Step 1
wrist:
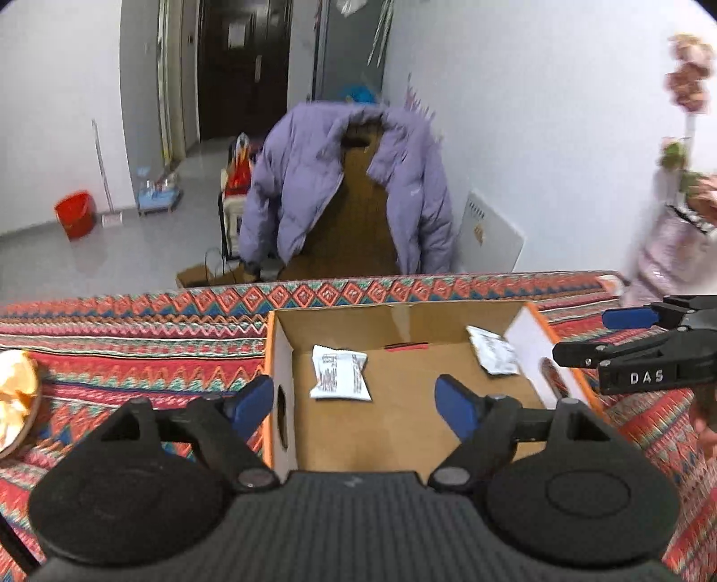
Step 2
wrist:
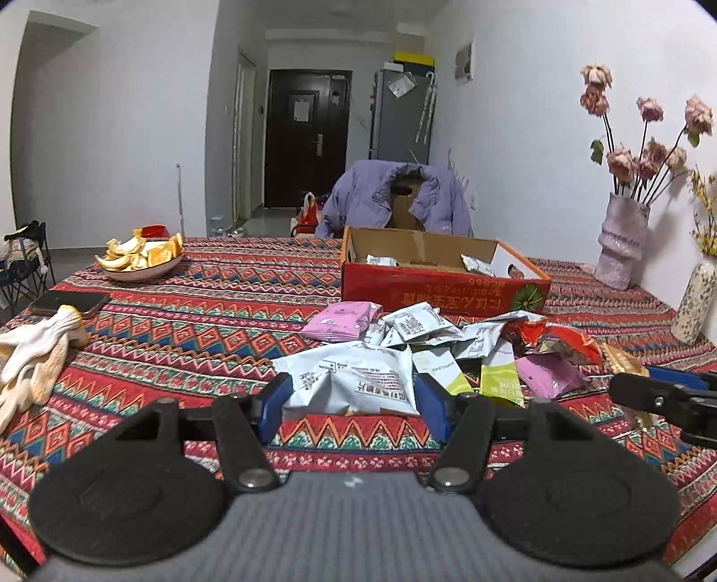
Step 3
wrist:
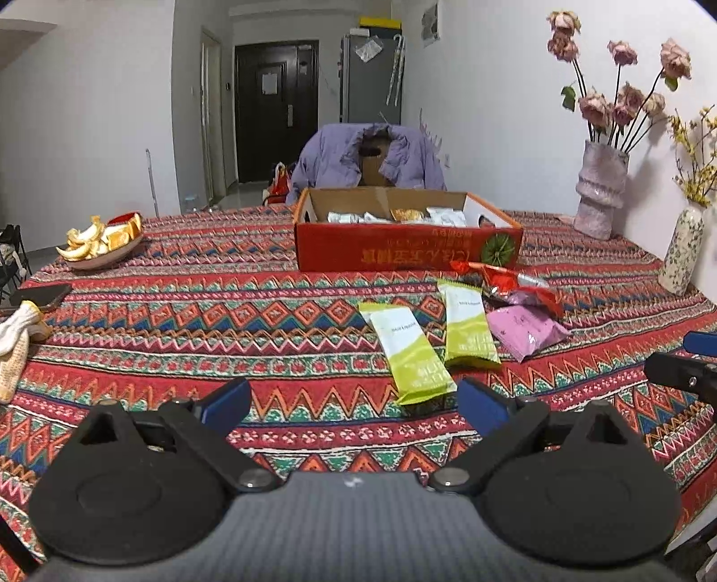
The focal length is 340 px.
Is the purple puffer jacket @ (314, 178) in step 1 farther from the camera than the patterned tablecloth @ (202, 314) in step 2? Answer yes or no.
Yes.
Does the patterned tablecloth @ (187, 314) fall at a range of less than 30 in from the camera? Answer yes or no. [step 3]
Yes.
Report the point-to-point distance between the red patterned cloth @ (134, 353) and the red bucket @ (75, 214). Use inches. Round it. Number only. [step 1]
95
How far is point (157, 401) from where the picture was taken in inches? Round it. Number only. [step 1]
12
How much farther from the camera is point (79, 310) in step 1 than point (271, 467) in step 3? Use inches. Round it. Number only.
8
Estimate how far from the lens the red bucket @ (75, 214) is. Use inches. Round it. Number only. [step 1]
71
